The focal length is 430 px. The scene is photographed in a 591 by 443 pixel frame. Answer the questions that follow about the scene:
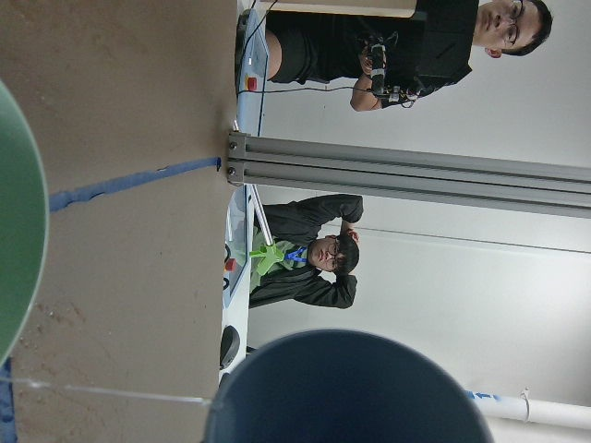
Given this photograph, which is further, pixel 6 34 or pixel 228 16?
pixel 228 16

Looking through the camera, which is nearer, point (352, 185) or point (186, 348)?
point (186, 348)

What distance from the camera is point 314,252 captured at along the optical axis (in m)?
2.027

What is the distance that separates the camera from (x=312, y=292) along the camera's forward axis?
206.7cm

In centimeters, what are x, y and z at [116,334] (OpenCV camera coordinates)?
(-13.6, 8.7, 32.2)

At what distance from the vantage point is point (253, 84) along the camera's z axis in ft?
2.975

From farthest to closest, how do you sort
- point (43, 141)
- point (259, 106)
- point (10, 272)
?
point (259, 106), point (43, 141), point (10, 272)

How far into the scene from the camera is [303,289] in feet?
6.683

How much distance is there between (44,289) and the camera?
23.5 centimetres

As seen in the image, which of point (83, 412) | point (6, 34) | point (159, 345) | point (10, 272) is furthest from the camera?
point (159, 345)

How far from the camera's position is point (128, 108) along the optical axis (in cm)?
30.3

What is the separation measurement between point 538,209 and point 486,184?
0.237 feet

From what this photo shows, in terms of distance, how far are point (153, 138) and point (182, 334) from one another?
0.744 ft

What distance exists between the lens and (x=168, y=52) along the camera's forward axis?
1.180ft

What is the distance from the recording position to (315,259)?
2.027m

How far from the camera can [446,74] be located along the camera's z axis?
1.110m

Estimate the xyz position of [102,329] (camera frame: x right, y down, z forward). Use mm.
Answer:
(-137, 77, 301)

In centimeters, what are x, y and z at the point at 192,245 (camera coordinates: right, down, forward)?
(-11.4, 2.9, 46.9)

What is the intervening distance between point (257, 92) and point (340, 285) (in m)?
1.343

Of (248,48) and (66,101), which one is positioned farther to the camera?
(248,48)

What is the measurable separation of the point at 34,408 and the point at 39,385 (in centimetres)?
1.2

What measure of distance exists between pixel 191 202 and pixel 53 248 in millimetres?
220

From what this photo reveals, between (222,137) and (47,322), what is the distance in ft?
1.103
